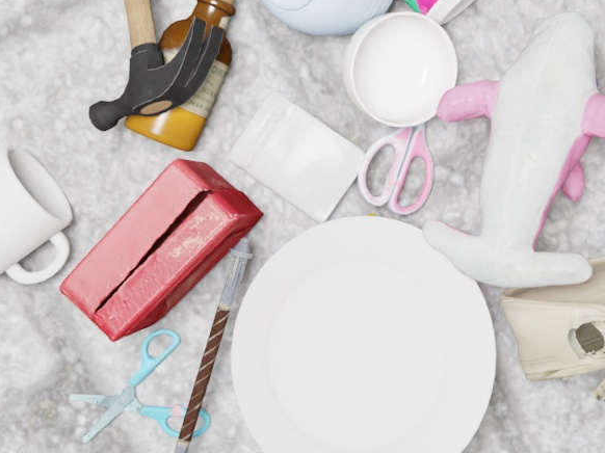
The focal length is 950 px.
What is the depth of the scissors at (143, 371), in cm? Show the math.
Edge pixels: (175, 332), (83, 442)
Physical size across the line of sight: about 13.6 cm
Size in pixels = sqrt((175 - 83)^2 + (442 - 332)^2) = 143 px
Depth = focal length * physical size / size in pixels = 950 * 13.6 / 143 = 90.3 cm
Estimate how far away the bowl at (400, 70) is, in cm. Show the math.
Edge pixels: (399, 12), (399, 128)
Physical size across the line of sight: about 10.6 cm
Size in pixels = 128 - 12 = 116 px
Depth = focal length * physical size / size in pixels = 950 * 10.6 / 116 = 86.8 cm
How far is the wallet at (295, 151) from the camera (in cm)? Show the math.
Edge pixels: (248, 122), (348, 190)
Physical size across the line of sight: about 11.4 cm
Size in pixels = sqrt((348 - 248)^2 + (190 - 122)^2) = 121 px
Depth = focal length * physical size / size in pixels = 950 * 11.4 / 121 = 89.5 cm
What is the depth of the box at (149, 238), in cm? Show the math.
Edge pixels: (88, 318), (226, 180)
Physical size across the line of sight: about 17.5 cm
Size in pixels = sqrt((226 - 88)^2 + (318 - 180)^2) = 195 px
Depth = focal length * physical size / size in pixels = 950 * 17.5 / 195 = 85.3 cm
